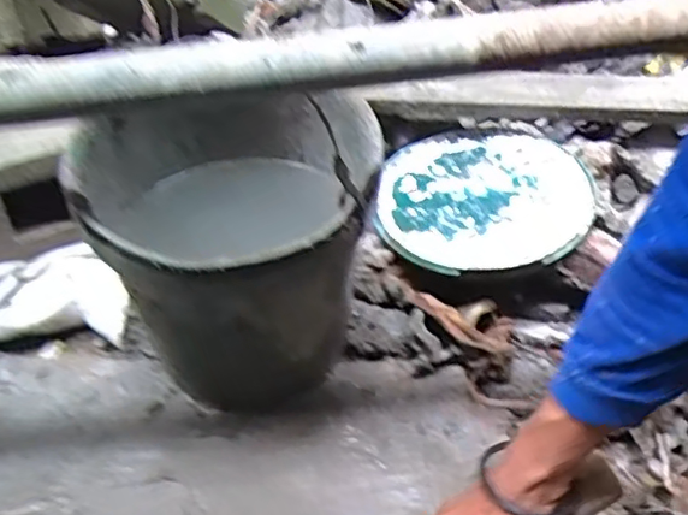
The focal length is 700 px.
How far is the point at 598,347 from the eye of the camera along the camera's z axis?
0.413 m

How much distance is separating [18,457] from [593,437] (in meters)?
0.650

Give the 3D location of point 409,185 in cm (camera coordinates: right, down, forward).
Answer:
(9.5, -10.4, 101.7)

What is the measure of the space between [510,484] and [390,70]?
0.326 metres

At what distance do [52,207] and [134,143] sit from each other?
23.2 centimetres

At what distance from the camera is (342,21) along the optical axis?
1142 mm

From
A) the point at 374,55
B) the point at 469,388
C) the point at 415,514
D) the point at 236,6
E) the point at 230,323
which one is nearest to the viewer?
the point at 374,55

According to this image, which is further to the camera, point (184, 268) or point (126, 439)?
point (126, 439)

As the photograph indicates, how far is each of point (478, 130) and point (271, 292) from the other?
56.5cm

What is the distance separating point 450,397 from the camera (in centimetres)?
85.8

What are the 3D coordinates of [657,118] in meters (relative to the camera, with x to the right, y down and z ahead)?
(0.460, -0.204, 1.027)

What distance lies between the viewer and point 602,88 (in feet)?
3.267

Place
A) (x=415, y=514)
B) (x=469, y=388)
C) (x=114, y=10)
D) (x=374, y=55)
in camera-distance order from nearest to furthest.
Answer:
1. (x=374, y=55)
2. (x=415, y=514)
3. (x=469, y=388)
4. (x=114, y=10)

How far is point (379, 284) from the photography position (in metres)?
0.949

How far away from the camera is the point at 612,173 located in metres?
1.052

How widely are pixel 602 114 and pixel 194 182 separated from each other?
1.999 feet

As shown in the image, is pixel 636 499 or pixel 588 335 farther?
pixel 636 499

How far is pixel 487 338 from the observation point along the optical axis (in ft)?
2.860

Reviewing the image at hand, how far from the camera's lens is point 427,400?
33.79 inches

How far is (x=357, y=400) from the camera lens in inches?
33.77

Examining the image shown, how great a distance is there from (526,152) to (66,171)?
0.640 meters

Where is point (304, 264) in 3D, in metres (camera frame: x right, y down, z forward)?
(-0.035, 0.006, 0.631)

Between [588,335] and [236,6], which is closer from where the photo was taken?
[588,335]
